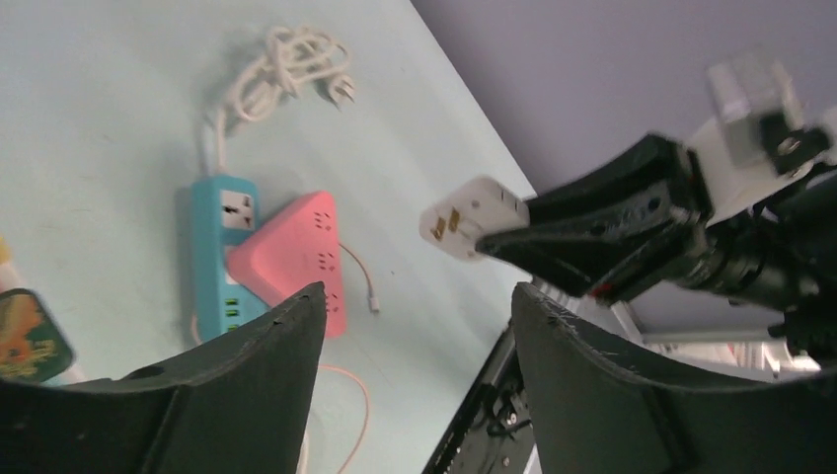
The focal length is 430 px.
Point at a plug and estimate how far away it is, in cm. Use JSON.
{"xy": [481, 209], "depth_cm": 26.6}
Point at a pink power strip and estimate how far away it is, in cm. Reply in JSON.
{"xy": [286, 259], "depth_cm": 38.2}
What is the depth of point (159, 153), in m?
0.39
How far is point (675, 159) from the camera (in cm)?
23.6
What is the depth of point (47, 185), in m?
0.33
